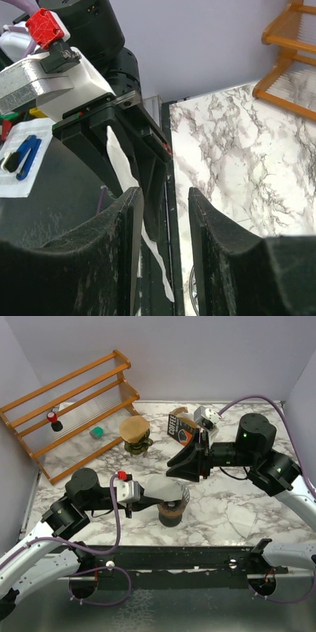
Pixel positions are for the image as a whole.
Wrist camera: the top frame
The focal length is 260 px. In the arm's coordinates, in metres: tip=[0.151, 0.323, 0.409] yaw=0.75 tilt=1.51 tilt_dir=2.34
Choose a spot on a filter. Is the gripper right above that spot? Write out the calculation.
Filter: pixel (121, 165)
Going straight down, the gripper lands at: (226, 298)
Gap right in the image ≈ -0.046 m
Gap up in the image ≈ 0.050 m
Image right, in the arm's axes = (cos(yaw), sin(yaw)) = (cos(0.75), sin(0.75)) = (0.732, 0.682)
Image up, in the arm's axes = (-sin(yaw), cos(yaw)) = (-0.682, 0.732)
Move = gap right × image right + gap up × image up = -0.046 × (0.732, 0.682) + 0.050 × (-0.682, 0.732) = (-0.068, 0.005) m
Goal = tip + move = (0.151, 0.323) + (-0.068, 0.005) = (0.083, 0.328) m
Length of the move = √((-0.068)² + 0.005²) = 0.068 m
Lined up (within 0.02 m)? 0.068 ≥ 0.02, so no
